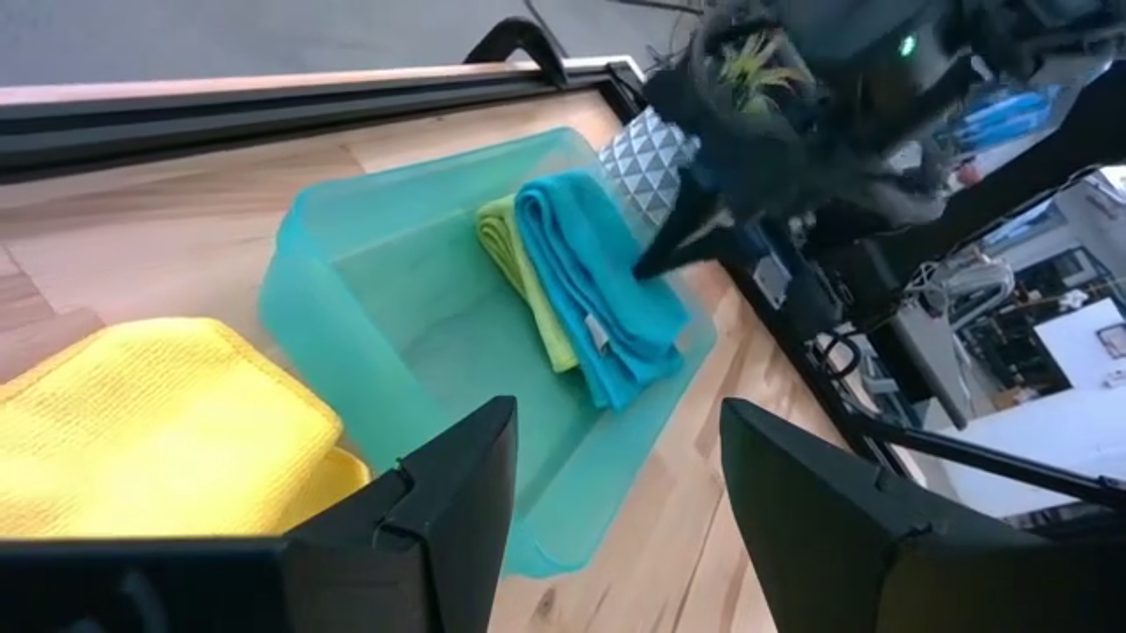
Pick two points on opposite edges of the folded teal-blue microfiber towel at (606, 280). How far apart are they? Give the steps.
True size ≈ 14.8 cm
Opposite edges: (559, 174), (651, 381)
Apparent size = sqrt((651 - 559)^2 + (381 - 174)^2) = 227 px
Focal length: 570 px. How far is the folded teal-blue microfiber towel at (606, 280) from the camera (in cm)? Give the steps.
Distance from the camera = focal length * true size / apparent size = 570 * 14.8 / 227 = 37.2 cm
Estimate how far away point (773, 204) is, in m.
0.299
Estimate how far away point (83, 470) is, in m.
0.182
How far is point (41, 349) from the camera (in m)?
0.190
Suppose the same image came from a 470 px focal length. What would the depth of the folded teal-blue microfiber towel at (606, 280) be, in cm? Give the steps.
Distance from the camera = focal length * true size / apparent size = 470 * 14.8 / 227 = 30.6 cm
